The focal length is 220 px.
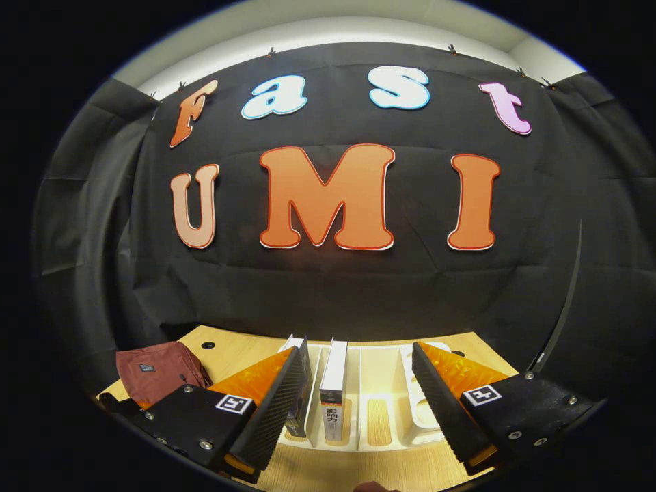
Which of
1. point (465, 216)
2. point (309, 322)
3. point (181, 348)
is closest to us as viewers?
point (181, 348)

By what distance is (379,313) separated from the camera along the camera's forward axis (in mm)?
646

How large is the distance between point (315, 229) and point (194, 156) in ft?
1.815

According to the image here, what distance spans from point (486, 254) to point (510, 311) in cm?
33.9

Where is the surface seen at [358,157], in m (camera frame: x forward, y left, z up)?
(0.537, -0.077, 0.268)

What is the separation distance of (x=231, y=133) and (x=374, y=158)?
1.569ft

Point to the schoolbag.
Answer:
(158, 372)

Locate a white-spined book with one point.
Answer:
(334, 386)

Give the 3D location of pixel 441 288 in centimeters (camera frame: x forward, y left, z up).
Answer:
(59.7, -34.6, -14.9)

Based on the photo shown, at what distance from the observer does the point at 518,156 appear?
0.454m

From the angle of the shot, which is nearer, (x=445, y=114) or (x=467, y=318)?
(x=445, y=114)

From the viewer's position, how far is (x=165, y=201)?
661 mm

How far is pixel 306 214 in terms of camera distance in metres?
0.584

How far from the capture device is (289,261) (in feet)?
2.045

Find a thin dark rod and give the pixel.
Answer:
(562, 318)

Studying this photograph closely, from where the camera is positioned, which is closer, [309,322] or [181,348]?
[181,348]

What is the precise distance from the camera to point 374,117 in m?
0.526

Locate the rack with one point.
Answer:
(380,417)

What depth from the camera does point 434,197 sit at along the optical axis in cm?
53.1

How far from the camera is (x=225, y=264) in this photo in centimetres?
65.9

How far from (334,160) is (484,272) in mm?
602
